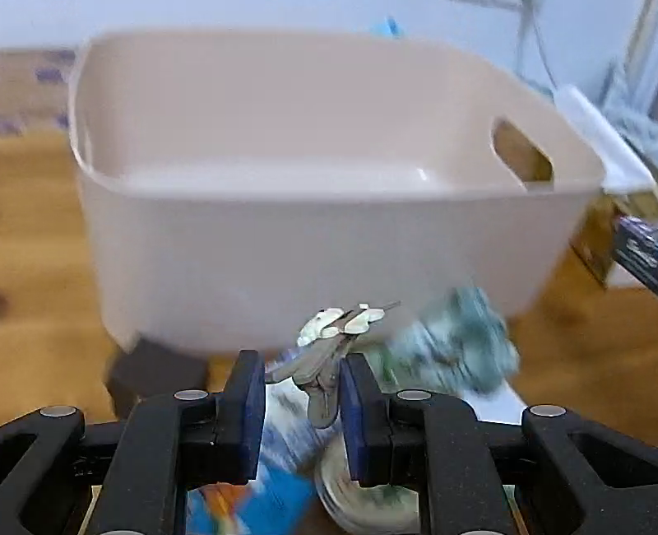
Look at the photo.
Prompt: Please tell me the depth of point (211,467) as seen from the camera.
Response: 9.9 centimeters

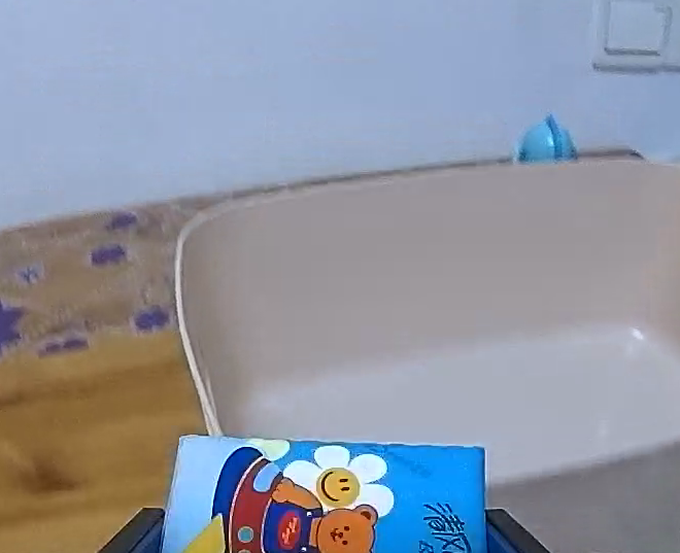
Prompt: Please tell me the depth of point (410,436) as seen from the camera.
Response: 39.4 centimeters

